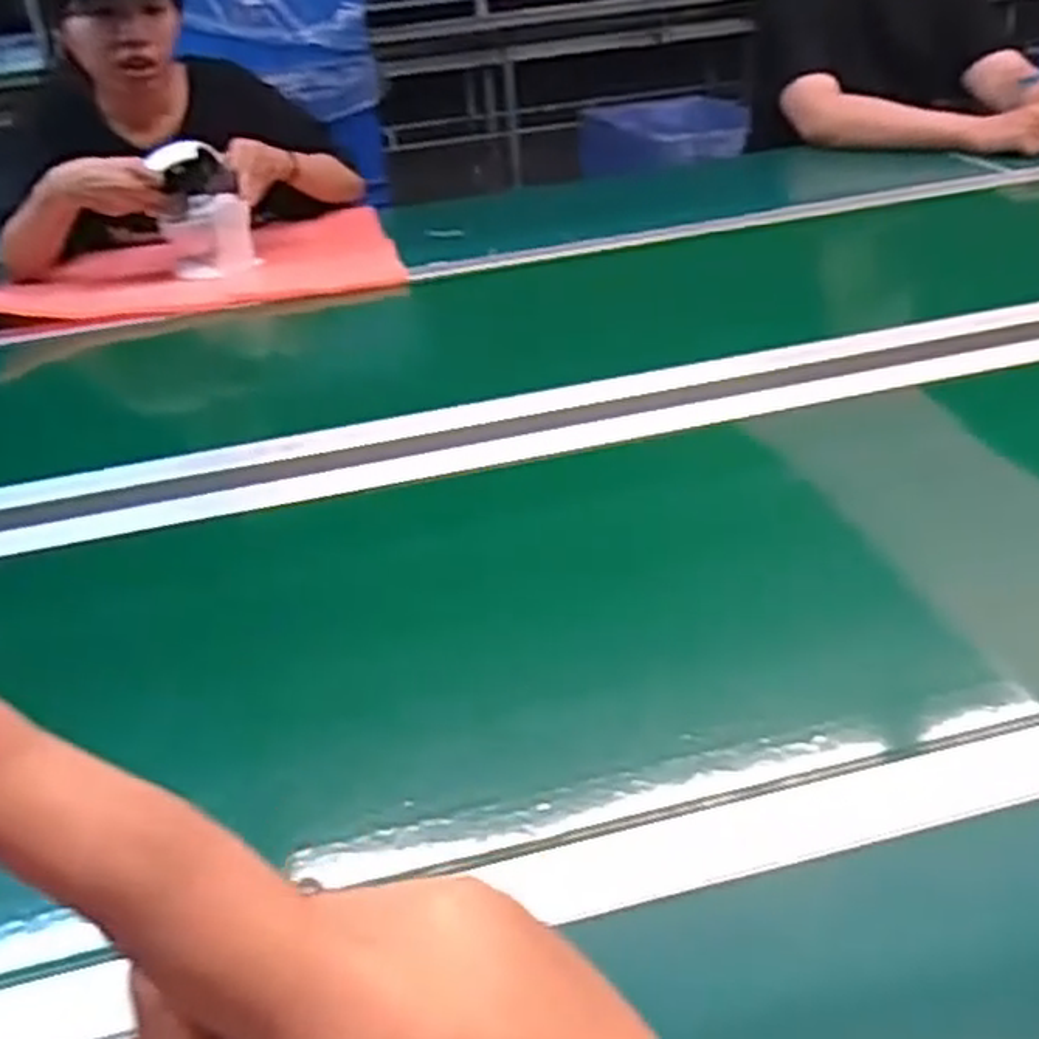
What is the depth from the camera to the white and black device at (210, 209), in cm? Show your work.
Opposite edges: (183, 140), (216, 278)
Real size parallel to the image plane ≈ 18.5 cm
Size in pixels = √((216 − 183)² + (278 − 140)²) = 142 px
Focal length ≈ 1010 px
Depth = focal length × real size ÷ size in pixels = 1010 × 18.5 ÷ 142 = 131.6 cm
